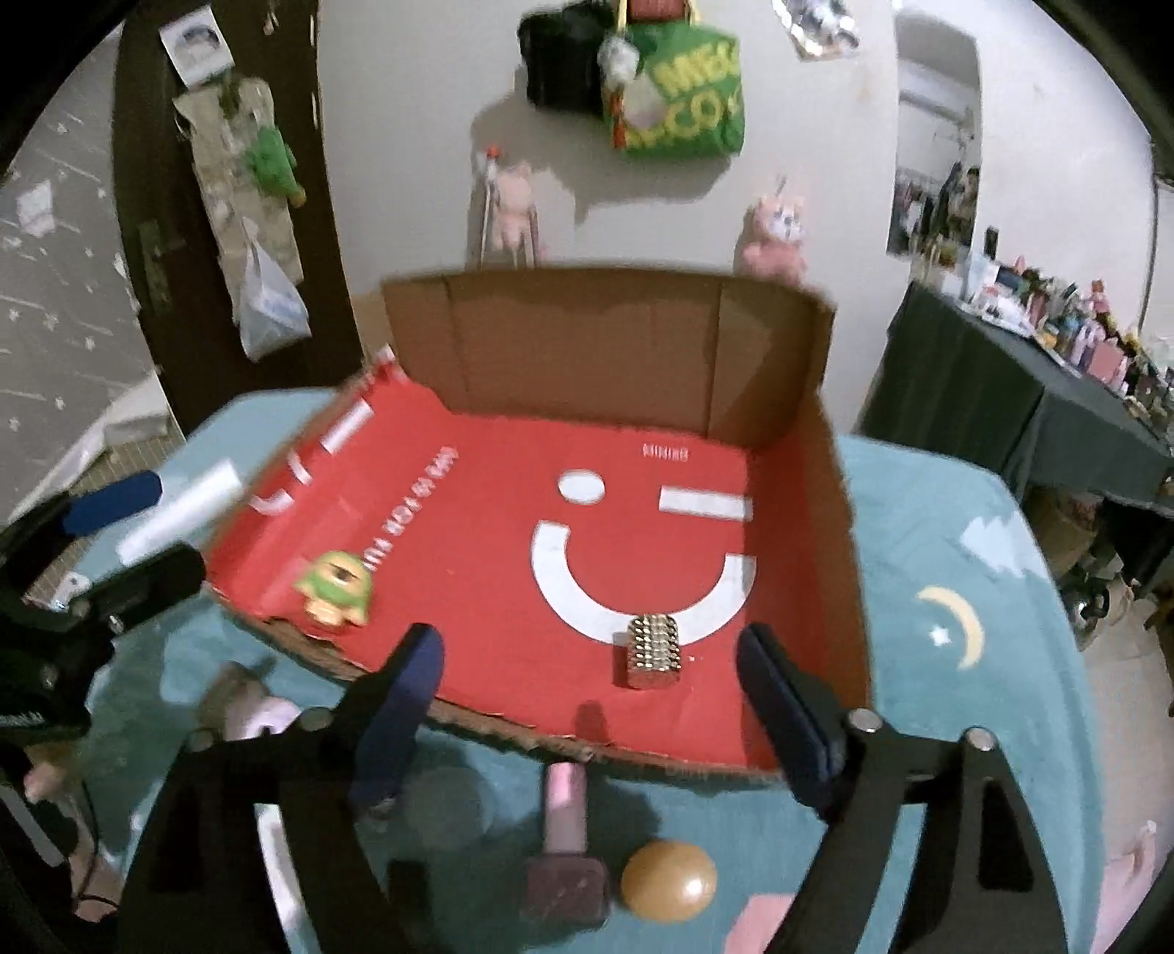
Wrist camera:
To approach the studded metallic cylinder at (654,650) from the side away from the green-and-yellow toy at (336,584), do I come in from the left or right, in the camera view? Answer: Right
To widen the gap between the green-and-yellow toy and the studded metallic cylinder at (654,650) by nudging only the studded metallic cylinder at (654,650), which side of the studded metallic cylinder at (654,650) do you touch, left or right, in the camera's view? Answer: Left
